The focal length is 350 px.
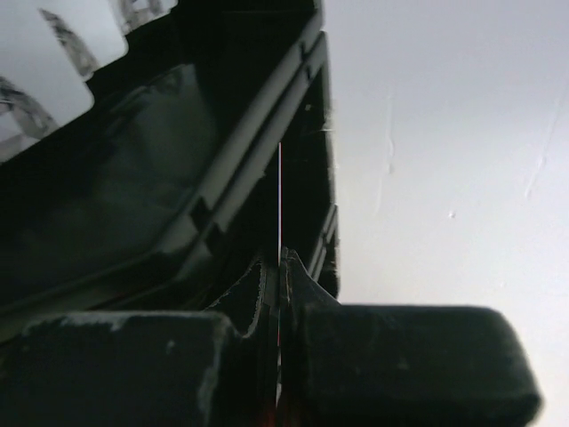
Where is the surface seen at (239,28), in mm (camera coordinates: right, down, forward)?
(-20, -80, 149)

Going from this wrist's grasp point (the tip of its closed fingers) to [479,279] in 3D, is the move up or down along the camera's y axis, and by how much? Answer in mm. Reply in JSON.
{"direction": "down", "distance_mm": 48}

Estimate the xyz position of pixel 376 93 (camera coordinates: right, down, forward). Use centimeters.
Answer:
(8.5, -11.3, 32.4)

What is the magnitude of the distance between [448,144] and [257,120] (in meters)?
0.264

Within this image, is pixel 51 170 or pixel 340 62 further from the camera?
pixel 340 62

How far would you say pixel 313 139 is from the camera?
0.200m

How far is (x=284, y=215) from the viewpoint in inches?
9.29

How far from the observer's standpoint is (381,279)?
394mm

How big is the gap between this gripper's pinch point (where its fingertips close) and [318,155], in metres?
0.083

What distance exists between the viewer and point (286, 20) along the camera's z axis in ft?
0.486

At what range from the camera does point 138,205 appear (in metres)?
0.084

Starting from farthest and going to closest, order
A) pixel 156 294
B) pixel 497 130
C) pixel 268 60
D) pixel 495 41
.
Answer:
pixel 497 130
pixel 495 41
pixel 268 60
pixel 156 294

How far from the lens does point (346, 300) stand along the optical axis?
41.9cm

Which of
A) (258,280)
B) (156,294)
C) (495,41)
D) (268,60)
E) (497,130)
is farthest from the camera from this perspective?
(497,130)

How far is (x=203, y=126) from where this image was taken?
104mm

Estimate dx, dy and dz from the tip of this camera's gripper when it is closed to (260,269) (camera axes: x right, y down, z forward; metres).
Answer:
(-0.005, 0.000, -0.030)

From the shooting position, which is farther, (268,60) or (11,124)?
(268,60)

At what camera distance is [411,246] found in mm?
368

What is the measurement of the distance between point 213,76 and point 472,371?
120 millimetres

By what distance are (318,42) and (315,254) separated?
0.118 m

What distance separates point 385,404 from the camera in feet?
0.094

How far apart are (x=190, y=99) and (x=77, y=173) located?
4.2 cm

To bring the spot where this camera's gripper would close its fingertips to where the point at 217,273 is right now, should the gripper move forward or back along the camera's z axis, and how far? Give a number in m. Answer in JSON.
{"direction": "back", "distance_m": 0.052}

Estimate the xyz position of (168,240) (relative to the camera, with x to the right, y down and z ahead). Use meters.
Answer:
(-0.027, 0.006, 0.079)

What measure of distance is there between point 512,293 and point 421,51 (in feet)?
0.830

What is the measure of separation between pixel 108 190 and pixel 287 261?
65 millimetres
